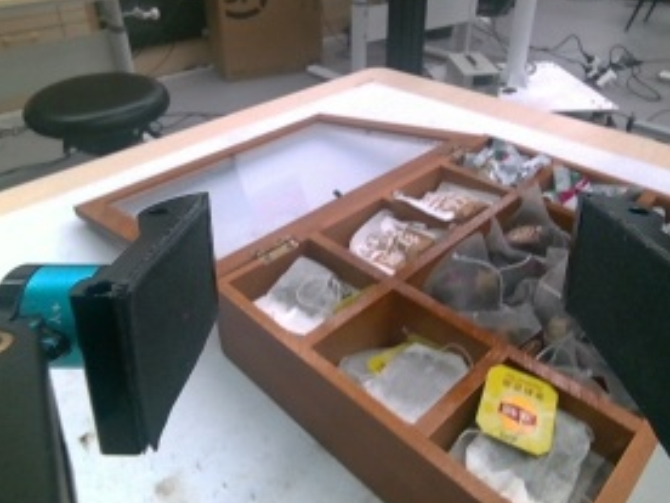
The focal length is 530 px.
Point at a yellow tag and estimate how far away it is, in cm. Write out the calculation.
Location: (515, 407)
Opposite edges: (481, 395), (553, 424)
Span in the image = sqrt((553 - 481)**2 + (424 - 395)**2) = 78 px
Physical span ~ 2.8 cm
Depth = focal length * physical span / span in the image = 530 * 2.8 / 78 = 19.0 cm
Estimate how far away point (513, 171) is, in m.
0.368
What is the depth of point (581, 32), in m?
3.148
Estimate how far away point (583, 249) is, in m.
0.100
